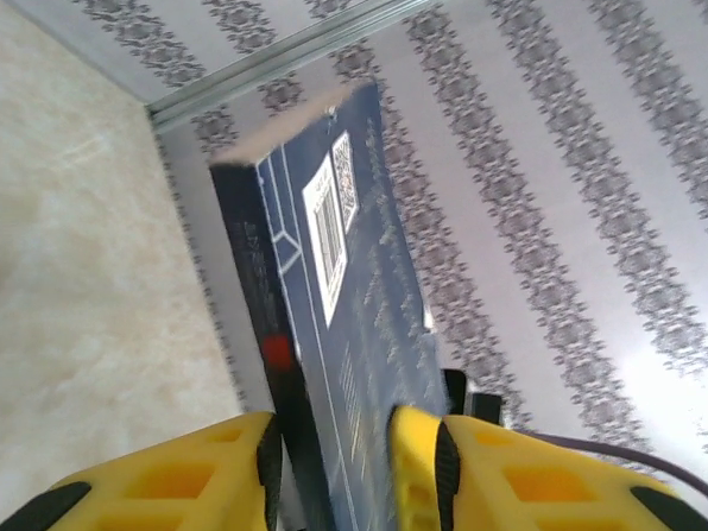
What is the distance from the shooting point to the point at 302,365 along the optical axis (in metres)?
0.084

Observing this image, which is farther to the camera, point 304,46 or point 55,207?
point 304,46

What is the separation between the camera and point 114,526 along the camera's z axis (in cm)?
6.0

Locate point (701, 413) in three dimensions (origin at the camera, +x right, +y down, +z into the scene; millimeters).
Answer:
(481, 206, 637)

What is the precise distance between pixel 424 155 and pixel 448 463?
699 millimetres

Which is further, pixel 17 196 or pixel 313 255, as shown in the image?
pixel 17 196

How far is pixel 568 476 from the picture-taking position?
0.228 feet

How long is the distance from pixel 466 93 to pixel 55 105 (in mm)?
567

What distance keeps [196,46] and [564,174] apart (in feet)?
1.961

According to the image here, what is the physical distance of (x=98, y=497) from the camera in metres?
0.061

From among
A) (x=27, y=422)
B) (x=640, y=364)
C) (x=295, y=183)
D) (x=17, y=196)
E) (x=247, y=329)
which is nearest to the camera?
(x=295, y=183)

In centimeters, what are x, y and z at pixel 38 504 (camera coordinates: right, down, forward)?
(-4.1, 3.1, 6.0)

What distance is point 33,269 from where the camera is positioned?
397mm

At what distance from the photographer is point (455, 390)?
271mm

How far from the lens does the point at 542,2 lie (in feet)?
2.399

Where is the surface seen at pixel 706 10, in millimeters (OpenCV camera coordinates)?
(521, -377, 683)

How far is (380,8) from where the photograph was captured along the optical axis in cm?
76.6

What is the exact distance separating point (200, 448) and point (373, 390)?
8.0 cm

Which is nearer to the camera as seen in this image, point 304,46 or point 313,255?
point 313,255

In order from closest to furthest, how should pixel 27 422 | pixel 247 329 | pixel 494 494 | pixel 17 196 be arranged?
pixel 494 494
pixel 27 422
pixel 17 196
pixel 247 329

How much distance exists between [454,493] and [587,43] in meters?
0.811

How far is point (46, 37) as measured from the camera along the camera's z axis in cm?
55.6
